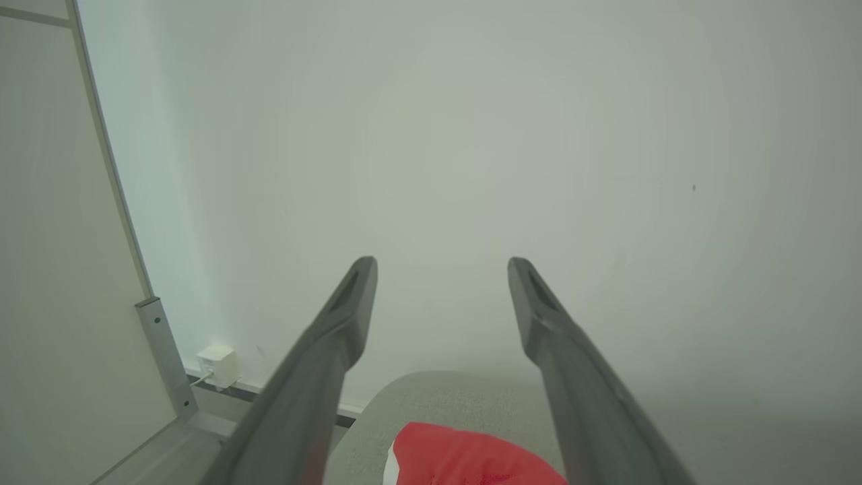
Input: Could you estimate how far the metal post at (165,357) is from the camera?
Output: about 29.8 in
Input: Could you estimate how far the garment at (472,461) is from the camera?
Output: about 10.6 in
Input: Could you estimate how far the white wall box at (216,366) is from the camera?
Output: about 31.9 in
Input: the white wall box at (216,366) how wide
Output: about 3.8 in
